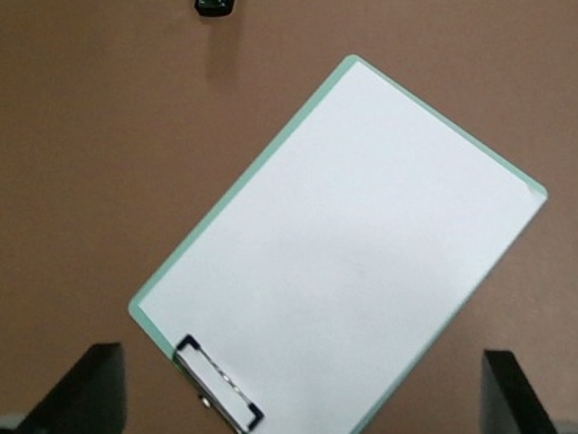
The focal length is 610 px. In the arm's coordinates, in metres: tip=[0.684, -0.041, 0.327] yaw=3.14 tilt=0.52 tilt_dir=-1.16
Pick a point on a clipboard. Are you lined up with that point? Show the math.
Clipboard: pixel (329, 268)
Spot straight below the gripper: (429, 365)
Offset right in the image ≈ -0.078 m
Offset up in the image ≈ 0.079 m
Image right, in the arm's axes = (cos(yaw), sin(yaw)) = (cos(3.14), sin(3.14)) = (-1.000, 0.002)
Image up, in the arm's axes = (-sin(yaw), cos(yaw)) = (-0.002, -1.000)
Move = offset right · image right + offset up · image up = -0.078 · (-1.000, 0.002) + 0.079 · (-0.002, -1.000) = (0.078, -0.079) m
Target = tip + move = (0.684, -0.041) + (0.078, -0.079) = (0.762, -0.120) m
Distance to move = √(0.078² + (-0.079)²) = 0.111 m
Lined up (within 0.02 m)? 0.111 ≥ 0.02, so no
